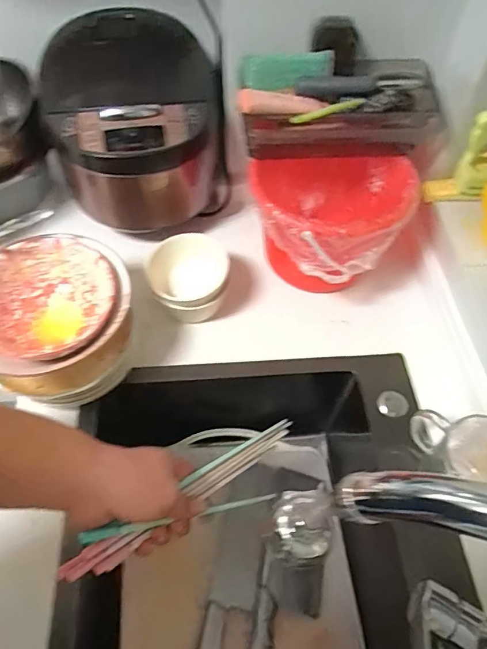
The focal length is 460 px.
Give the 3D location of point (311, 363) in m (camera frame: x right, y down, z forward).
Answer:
(0.096, 0.056, 0.646)

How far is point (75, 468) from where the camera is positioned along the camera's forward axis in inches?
14.49

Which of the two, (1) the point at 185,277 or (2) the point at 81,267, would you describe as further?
(1) the point at 185,277

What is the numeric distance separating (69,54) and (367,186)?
481 millimetres

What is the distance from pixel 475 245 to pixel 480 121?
15.9cm

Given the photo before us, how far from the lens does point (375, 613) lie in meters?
0.589

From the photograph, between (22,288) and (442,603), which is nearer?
(442,603)

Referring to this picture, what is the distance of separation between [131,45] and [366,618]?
885mm

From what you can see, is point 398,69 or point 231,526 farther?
point 231,526

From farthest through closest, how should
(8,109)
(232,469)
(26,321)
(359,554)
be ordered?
1. (8,109)
2. (359,554)
3. (26,321)
4. (232,469)

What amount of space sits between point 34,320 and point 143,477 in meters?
0.294

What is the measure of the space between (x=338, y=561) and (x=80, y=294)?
52.1 centimetres

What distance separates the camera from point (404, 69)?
0.586 metres

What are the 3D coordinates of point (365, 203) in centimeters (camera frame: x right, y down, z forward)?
(18.2, -17.9, 68.2)

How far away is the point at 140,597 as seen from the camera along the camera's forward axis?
601mm

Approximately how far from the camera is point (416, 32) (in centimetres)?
61.8

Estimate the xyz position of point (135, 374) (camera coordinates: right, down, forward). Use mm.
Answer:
(-147, 68, 623)

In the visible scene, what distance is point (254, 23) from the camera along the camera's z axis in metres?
0.628

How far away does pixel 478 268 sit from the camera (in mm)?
632

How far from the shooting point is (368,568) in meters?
0.620

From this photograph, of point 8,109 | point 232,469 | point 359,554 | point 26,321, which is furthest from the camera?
point 8,109

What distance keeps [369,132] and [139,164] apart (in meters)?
0.307

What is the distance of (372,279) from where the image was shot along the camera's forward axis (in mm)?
714
